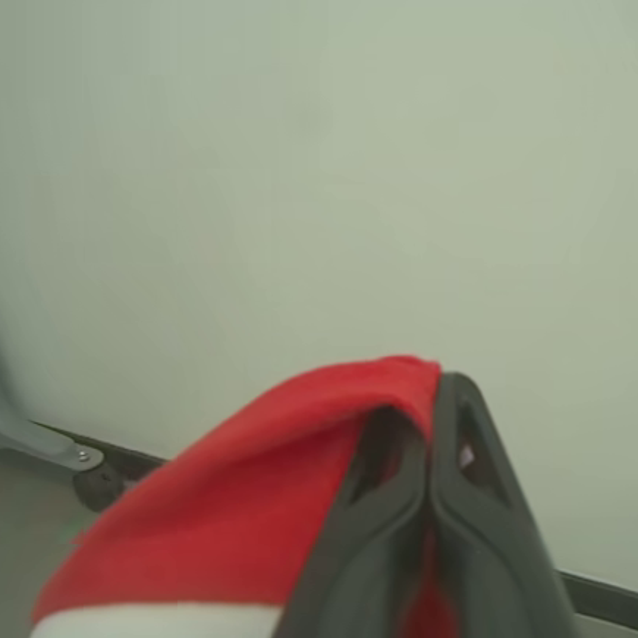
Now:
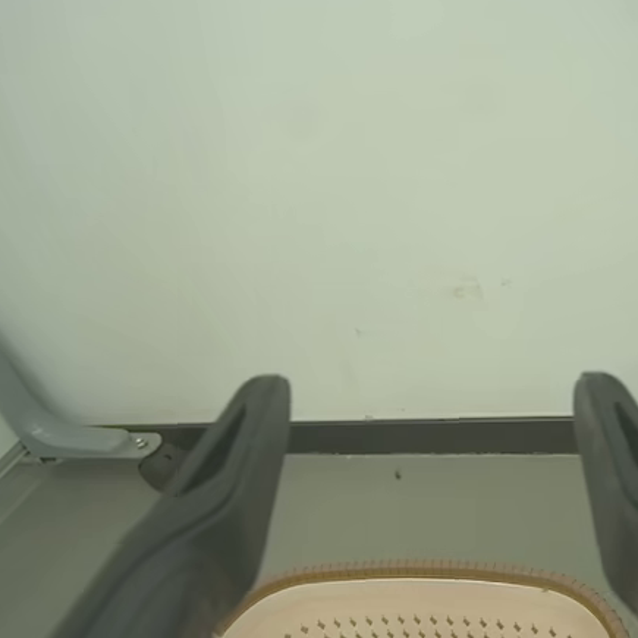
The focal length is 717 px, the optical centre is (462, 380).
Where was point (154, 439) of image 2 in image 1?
[97, 456]
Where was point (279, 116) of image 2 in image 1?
[299, 220]
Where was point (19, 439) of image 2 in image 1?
out of view
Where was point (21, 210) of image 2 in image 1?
[48, 221]
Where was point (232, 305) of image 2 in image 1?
[208, 360]
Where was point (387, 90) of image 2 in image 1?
[397, 230]
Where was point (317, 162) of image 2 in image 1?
[320, 267]
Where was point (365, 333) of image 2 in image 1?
hidden
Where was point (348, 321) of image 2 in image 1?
hidden
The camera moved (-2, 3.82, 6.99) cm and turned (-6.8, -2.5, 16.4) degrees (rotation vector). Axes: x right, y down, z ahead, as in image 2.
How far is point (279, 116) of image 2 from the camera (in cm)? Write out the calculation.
Match in image 1: (299, 220)
Lens distortion: small
Without the rotation = (299, 220) rotated by (6.8, 2.5, -16.4) degrees = (275, 181)
Shift in y = 181 - 116 = 65 px
Pixels from centre = 181 - 380 = -199 px
Depth = (focal length × move down - pixels from centre × move ahead) / shift = (717 × 3.82 - (-199) × 6.99) / 65 = (2738.94 - (-1391.01)) / 65 = 4129.95 / 65 = 63.5 cm
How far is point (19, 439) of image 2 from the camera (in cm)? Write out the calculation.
Match in image 1: out of view, so can't triangulate
Estimated depth ≈ 91.1 cm
